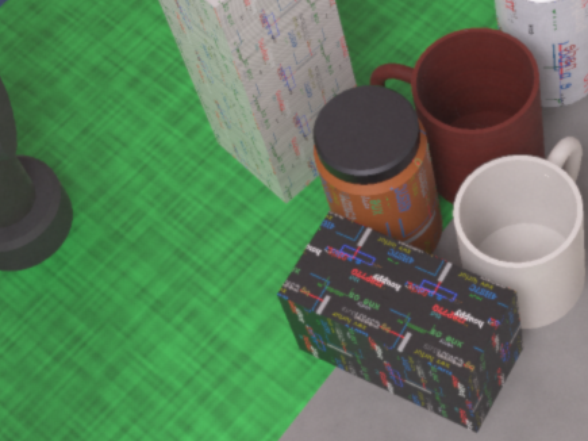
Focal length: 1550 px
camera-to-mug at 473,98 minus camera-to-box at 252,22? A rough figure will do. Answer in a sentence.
The mug at 473,98 is farther from the camera than the box at 252,22 by 14 cm.
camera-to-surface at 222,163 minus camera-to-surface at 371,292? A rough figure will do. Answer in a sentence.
The surface at 222,163 is farther from the camera than the surface at 371,292 by 16 cm.
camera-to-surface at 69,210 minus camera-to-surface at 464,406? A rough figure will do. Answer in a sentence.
The surface at 69,210 is farther from the camera than the surface at 464,406 by 14 cm.
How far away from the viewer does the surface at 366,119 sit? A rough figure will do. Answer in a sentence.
Measured from the camera, the surface at 366,119 is 88 cm away.
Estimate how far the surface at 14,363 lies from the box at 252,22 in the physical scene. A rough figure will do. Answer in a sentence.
Measured in 3D, the distance from the box at 252,22 to the surface at 14,363 is 28 cm.
